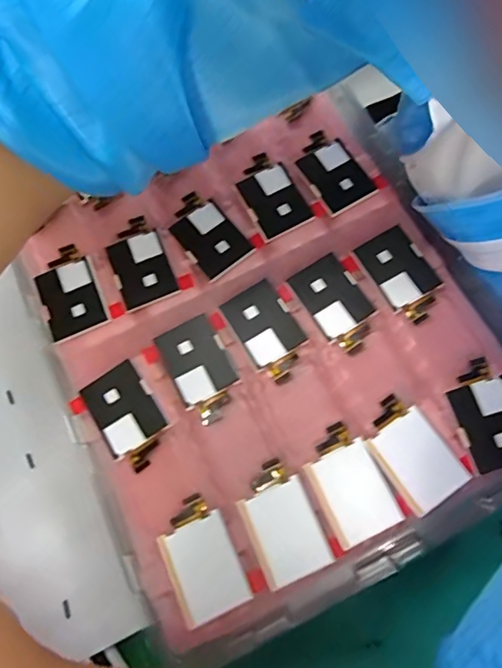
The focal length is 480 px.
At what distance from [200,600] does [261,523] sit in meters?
0.05

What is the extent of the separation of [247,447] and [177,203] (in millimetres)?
160

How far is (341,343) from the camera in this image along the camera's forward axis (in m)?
0.28

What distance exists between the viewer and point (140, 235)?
1.017 ft

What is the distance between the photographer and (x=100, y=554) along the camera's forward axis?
0.30 meters

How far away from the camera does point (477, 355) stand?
0.27 m

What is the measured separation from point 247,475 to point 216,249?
0.446 ft

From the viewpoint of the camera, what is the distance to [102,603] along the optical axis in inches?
11.43

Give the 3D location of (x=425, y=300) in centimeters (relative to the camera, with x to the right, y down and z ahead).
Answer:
(10.3, -2.0, 27.7)

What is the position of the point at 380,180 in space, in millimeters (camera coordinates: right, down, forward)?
(85, -100, 308)

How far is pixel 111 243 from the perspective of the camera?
31.1cm

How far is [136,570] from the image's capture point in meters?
0.26

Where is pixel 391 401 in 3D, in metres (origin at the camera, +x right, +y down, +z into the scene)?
(0.078, 0.037, 0.263)

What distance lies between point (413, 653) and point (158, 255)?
27.9cm

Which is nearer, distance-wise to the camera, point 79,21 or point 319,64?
point 79,21

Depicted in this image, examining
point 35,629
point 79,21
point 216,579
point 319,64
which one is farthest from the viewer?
point 35,629

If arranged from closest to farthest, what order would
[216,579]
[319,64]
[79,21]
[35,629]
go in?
1. [79,21]
2. [319,64]
3. [216,579]
4. [35,629]

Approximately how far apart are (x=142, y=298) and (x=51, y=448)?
0.13 m

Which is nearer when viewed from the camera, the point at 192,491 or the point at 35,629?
the point at 192,491

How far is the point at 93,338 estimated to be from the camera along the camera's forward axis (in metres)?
0.30

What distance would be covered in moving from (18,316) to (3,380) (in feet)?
0.15

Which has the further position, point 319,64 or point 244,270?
point 244,270

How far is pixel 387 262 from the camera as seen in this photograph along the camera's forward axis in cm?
28.6
